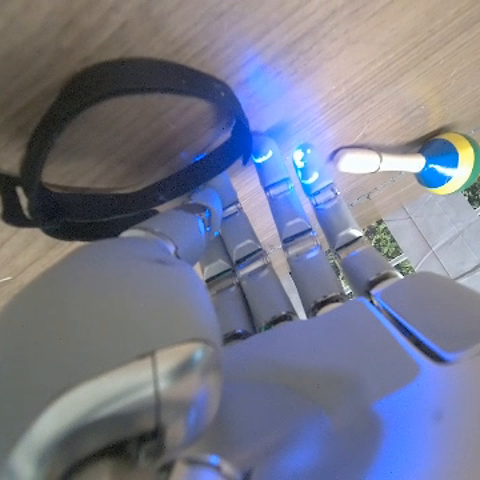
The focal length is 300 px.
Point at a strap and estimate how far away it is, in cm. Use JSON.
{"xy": [76, 215], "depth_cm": 13.0}
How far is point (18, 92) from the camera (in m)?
0.09
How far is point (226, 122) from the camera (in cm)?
13.5
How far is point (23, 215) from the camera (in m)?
0.13
